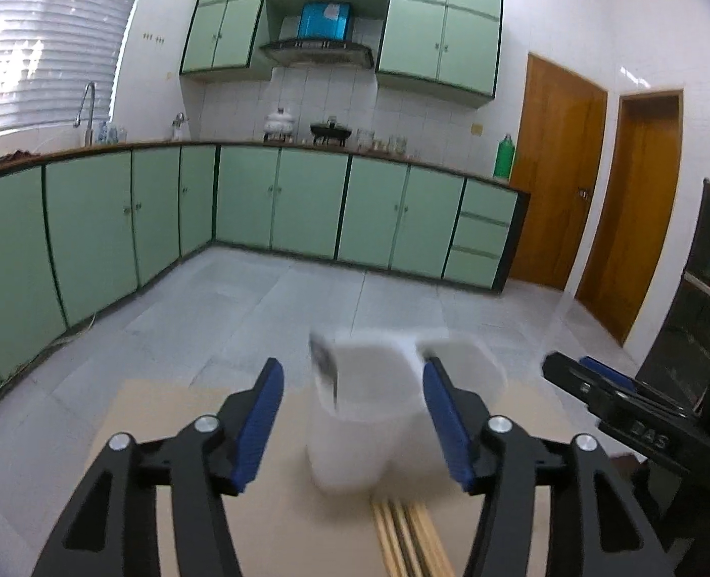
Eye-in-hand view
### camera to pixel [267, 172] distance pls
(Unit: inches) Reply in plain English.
The distance between the lens and pixel [267, 172] is 75.2 inches.

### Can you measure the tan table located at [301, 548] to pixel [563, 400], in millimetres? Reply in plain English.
A straight line from the tan table located at [301, 548] to pixel [563, 400] would be 1393 millimetres long.

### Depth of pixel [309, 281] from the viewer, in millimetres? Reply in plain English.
The camera sees pixel [309, 281] at a depth of 1846 millimetres.

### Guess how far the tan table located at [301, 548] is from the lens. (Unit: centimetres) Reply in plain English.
The range from the camera to the tan table located at [301, 548] is 17.4 centimetres.

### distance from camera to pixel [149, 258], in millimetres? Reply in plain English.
Pixel [149, 258] lies at roughly 1396 millimetres from the camera.

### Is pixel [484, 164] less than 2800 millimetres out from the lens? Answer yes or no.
yes

